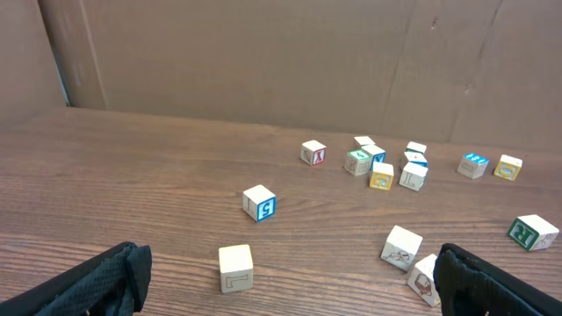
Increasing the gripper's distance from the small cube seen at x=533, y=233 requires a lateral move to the left.
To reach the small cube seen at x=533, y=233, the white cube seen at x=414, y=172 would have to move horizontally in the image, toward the right.
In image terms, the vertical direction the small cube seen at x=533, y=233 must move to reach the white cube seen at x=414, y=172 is up.
